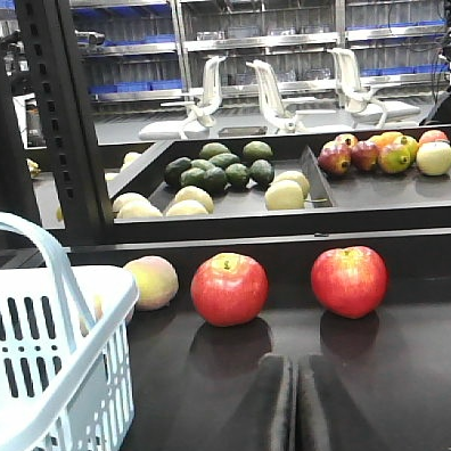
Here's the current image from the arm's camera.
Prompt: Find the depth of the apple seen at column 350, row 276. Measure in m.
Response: 0.689

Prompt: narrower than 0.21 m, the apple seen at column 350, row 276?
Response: Yes.

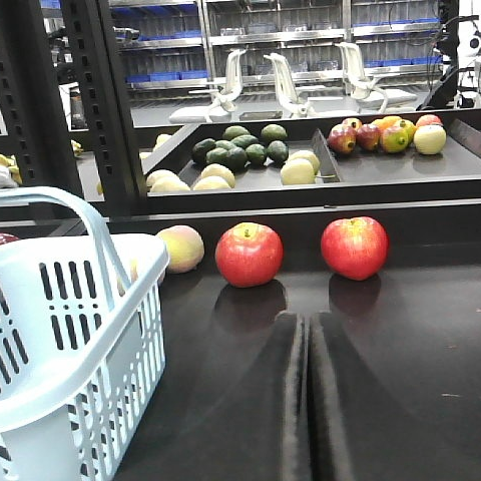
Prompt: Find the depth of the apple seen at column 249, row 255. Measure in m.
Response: 0.686

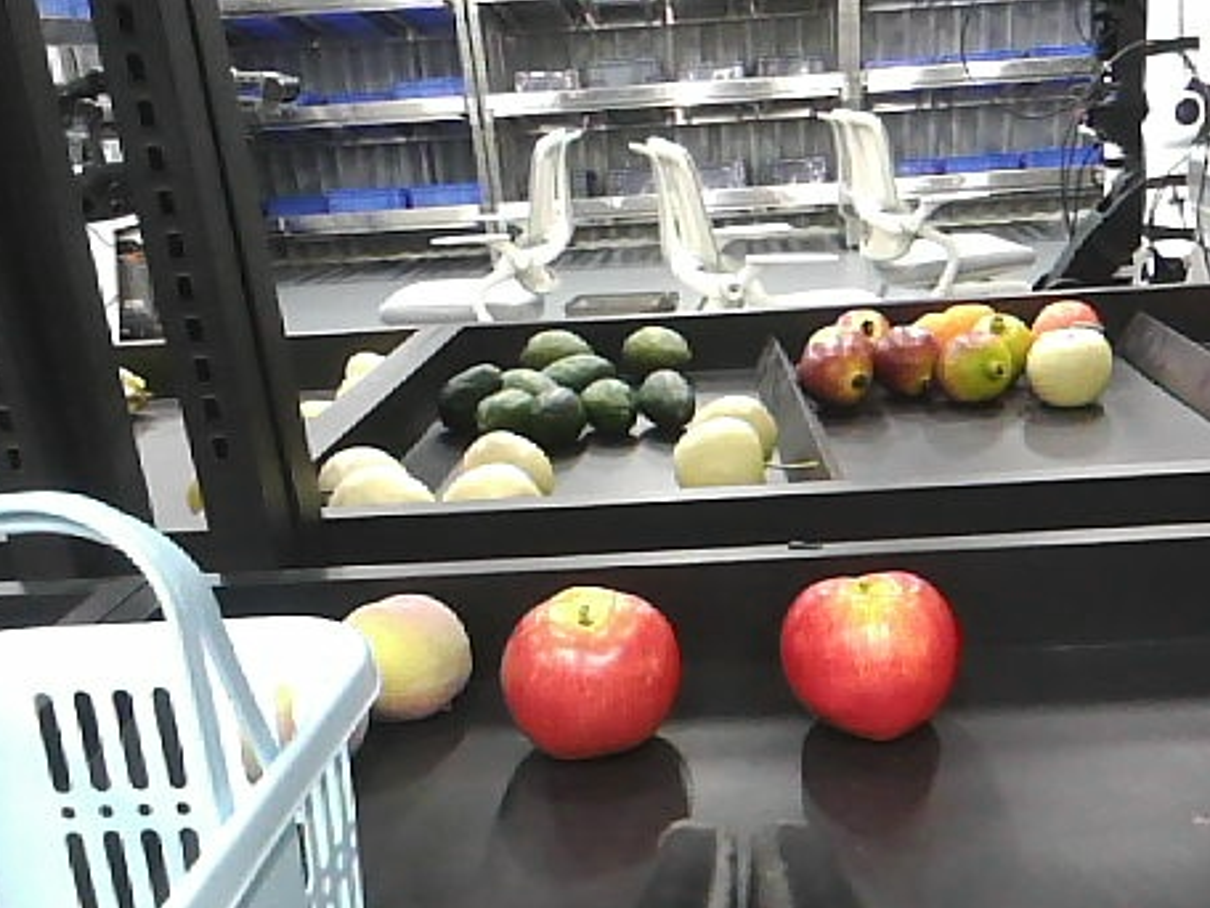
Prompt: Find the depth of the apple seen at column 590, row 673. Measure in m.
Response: 0.686

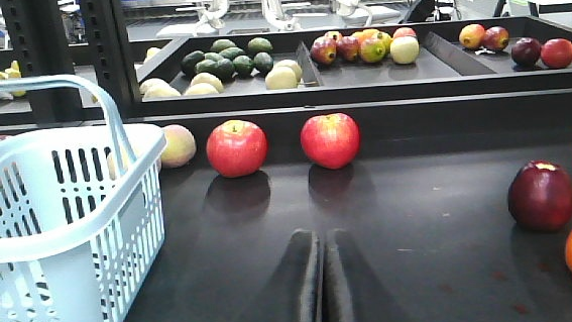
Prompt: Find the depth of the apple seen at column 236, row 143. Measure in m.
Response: 0.780

